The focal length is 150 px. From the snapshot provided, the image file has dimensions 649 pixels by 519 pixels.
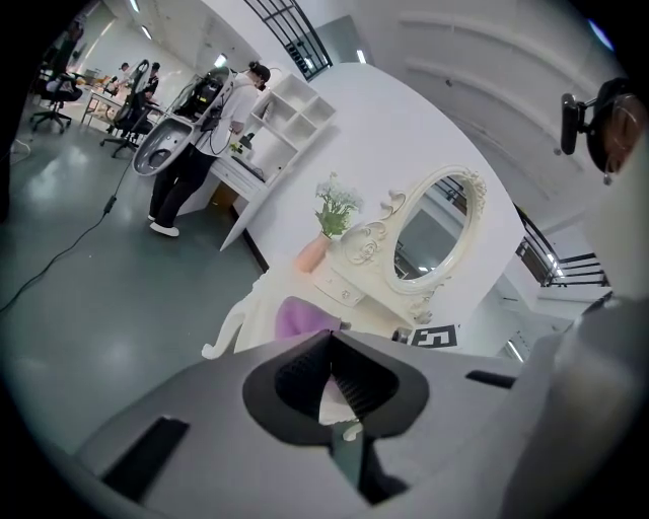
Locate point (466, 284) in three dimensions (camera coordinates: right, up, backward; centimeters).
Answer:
(89.1, -17.7, -76.3)

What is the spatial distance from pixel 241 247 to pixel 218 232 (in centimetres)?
32.8

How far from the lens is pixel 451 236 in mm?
2689

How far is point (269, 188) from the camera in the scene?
59.16 inches

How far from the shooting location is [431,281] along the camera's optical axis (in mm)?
705

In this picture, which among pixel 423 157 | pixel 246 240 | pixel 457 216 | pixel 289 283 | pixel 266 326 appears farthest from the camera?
pixel 457 216

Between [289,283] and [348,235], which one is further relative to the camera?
[348,235]

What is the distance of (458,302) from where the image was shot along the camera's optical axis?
80.6 cm

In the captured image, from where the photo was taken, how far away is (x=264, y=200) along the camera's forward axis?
1.709 metres

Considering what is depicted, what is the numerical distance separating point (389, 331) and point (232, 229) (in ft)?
4.856

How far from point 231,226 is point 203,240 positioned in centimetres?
62.7

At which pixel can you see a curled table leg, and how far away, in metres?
[226, 332], 0.519 metres

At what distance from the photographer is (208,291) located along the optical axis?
0.942 m

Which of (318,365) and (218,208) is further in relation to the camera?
(218,208)

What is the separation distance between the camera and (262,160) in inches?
77.38

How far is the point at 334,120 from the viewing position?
157.4 cm

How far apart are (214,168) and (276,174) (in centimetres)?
61.9

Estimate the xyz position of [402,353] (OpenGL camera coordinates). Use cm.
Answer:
(4.1, -5.3, -7.0)
